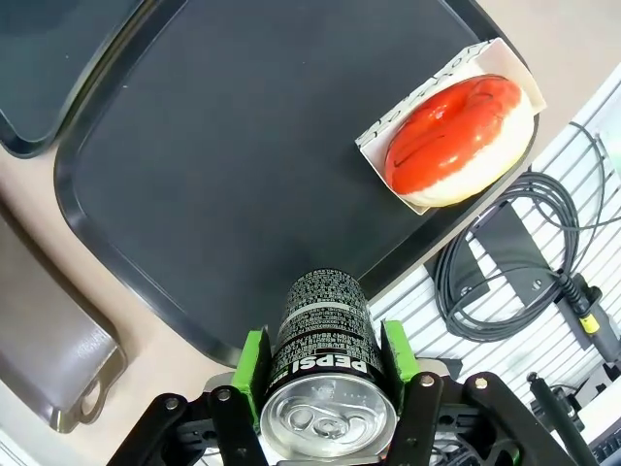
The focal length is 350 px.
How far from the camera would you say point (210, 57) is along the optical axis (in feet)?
0.704

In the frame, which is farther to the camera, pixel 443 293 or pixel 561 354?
pixel 561 354

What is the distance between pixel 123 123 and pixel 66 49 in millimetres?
94

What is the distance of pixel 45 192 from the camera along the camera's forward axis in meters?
0.257

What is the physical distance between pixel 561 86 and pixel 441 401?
0.254 meters

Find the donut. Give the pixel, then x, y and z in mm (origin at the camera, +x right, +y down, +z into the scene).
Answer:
[457, 135], at (68, -47, 147)

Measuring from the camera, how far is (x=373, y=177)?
239 millimetres

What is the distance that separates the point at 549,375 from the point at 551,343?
7.9 centimetres

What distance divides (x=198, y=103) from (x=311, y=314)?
0.555 ft

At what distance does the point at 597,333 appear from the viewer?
0.399 metres

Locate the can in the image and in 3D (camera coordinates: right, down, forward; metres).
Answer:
(322, 334), at (0.005, 0.036, 0.128)

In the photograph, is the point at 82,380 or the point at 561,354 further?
the point at 561,354

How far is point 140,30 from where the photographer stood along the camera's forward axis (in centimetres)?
20.4

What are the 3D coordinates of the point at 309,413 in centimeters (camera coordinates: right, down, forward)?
(0.0, 5.8, 10.7)

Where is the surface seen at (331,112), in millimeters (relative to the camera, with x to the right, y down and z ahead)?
(14, -84, 225)

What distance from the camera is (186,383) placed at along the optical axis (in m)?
0.320

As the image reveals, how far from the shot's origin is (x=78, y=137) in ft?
0.769

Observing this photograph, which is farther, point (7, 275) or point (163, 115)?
point (7, 275)

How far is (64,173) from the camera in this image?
0.244 metres
